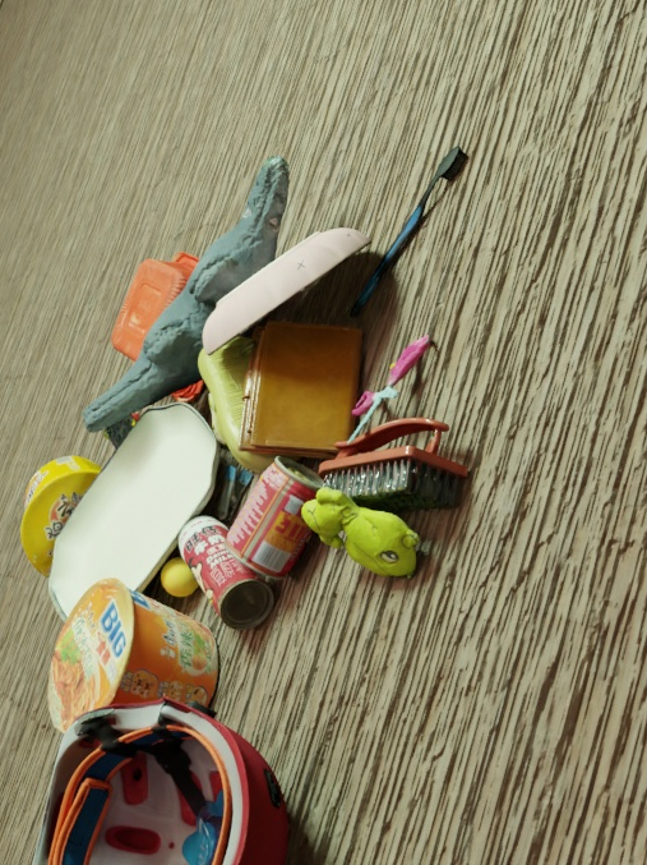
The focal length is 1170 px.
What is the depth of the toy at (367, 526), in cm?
94.0
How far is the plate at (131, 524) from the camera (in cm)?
123.7
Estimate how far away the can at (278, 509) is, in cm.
105.5
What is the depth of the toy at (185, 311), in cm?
125.2
